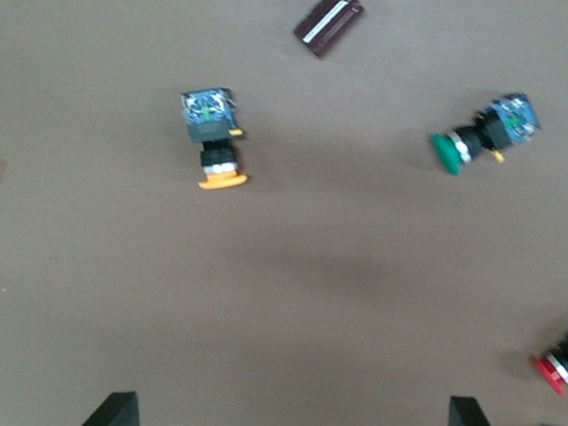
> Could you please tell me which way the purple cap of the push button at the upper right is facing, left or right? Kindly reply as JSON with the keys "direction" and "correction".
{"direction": "left", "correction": "The cap of the push button at the upper right is green, not purple."}
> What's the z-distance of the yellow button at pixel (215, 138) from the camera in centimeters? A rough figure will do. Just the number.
42
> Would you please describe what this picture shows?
A few push-button components with coloured caps and a dark object with a white stripe lie on a plain greyish-brown surface, with two dark gripper tips at the bottom edge.
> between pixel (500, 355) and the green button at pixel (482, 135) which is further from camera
pixel (500, 355)
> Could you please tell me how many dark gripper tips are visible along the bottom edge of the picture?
There are two dark gripper tips along the bottom edge.
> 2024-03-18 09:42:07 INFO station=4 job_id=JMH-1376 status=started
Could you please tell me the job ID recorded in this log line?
The job ID is JMH-1376.
